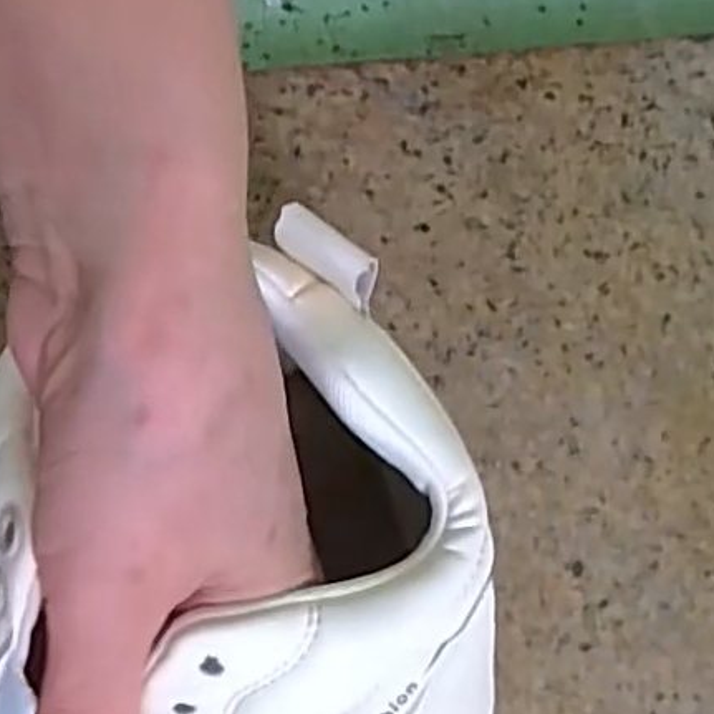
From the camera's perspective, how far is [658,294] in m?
0.296

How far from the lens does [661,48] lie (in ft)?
1.077

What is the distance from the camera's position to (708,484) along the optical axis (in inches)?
10.75

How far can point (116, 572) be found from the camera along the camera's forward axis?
0.172 meters

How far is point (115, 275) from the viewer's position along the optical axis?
0.168 m

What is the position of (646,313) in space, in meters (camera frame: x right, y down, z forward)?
(0.085, -0.012, 0.293)

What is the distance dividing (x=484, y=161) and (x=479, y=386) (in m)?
0.075

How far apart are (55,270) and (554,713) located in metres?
0.164

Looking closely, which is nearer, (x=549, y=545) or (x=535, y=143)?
(x=549, y=545)

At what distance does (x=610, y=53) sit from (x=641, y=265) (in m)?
0.076

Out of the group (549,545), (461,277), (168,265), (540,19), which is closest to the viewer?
(168,265)

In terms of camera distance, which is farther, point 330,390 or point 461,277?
point 461,277

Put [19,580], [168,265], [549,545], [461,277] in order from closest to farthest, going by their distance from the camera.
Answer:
1. [168,265]
2. [19,580]
3. [549,545]
4. [461,277]

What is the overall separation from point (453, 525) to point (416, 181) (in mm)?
136

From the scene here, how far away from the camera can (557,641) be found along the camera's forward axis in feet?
0.840

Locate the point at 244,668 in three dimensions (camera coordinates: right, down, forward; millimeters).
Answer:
(-22, 60, 189)

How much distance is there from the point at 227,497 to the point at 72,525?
2.7cm

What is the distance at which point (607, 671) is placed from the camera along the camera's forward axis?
0.831 ft

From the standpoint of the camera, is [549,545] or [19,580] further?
[549,545]

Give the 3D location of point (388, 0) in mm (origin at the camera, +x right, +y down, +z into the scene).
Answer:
(11, -126, 364)

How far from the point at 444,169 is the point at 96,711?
0.194 meters

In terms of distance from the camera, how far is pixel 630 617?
259mm

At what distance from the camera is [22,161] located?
17.8 cm
